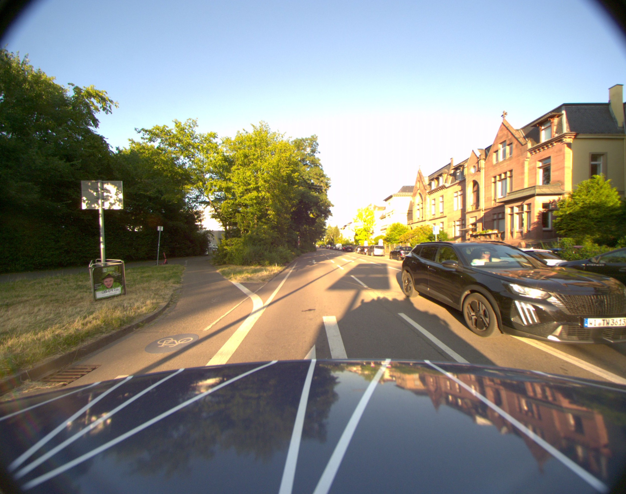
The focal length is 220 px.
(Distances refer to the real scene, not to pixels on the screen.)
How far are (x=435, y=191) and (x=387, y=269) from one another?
95.2ft

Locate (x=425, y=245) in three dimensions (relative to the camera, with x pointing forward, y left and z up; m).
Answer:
(29.95, -15.13, 0.59)

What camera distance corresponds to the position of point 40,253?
12.8 metres

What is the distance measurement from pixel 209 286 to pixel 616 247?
21962 millimetres

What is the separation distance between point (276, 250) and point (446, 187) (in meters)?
29.0

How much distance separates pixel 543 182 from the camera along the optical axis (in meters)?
20.5

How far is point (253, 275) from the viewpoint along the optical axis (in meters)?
11.7

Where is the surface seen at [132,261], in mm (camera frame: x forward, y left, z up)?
(19876, 16442, -1081)

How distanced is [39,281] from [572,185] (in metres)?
34.2

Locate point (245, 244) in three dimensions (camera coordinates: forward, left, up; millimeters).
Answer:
(16392, 5139, 354)

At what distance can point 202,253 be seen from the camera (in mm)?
32213

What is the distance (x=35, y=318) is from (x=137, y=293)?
264cm

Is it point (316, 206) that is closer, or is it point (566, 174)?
point (566, 174)

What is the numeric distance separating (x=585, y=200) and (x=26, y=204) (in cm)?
3360

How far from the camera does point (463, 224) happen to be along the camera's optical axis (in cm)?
2963

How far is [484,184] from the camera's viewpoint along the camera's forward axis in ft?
83.1

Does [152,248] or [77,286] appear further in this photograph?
[152,248]

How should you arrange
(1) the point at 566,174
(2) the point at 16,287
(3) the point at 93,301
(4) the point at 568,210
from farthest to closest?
(1) the point at 566,174, (4) the point at 568,210, (2) the point at 16,287, (3) the point at 93,301

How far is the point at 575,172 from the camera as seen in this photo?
1768 centimetres

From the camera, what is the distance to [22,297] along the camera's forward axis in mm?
6606

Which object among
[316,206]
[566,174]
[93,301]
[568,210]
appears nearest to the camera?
[93,301]

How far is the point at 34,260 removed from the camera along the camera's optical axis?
13.0 m
